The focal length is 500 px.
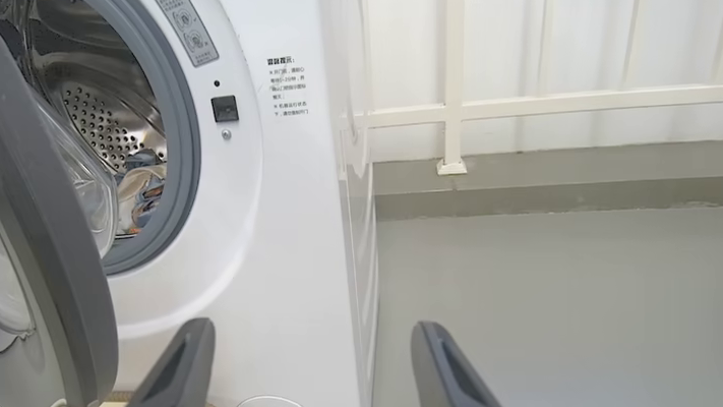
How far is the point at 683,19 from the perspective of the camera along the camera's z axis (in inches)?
48.18

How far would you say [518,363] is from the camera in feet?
2.58

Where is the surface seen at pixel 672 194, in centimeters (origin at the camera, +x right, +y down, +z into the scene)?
(70.7, -1.6, 123.4)

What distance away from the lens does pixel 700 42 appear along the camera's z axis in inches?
48.91

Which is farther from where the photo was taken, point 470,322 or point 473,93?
point 473,93

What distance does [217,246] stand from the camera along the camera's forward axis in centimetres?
49.3

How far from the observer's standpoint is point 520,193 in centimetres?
124.3

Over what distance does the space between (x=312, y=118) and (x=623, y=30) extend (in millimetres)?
1075

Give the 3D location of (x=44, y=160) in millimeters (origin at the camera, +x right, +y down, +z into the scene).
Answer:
(-151, -21, 224)

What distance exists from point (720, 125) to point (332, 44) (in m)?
1.31

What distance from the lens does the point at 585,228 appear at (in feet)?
3.91

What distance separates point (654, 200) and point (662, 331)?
50.0 centimetres

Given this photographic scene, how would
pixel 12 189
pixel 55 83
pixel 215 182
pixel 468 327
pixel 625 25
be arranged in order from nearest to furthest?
pixel 12 189
pixel 215 182
pixel 55 83
pixel 468 327
pixel 625 25

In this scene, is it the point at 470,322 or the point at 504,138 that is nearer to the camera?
the point at 470,322

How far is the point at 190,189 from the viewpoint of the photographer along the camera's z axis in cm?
47.2

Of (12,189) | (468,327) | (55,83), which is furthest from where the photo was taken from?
(468,327)

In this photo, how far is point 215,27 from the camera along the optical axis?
406mm

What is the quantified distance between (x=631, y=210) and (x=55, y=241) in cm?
129.9

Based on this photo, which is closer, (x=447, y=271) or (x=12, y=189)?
(x=12, y=189)

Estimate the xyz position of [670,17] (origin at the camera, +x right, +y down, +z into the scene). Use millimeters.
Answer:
(681, -408, 1222)

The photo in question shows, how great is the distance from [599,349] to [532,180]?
0.53 metres

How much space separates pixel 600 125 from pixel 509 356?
80.1cm

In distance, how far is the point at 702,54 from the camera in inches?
49.31
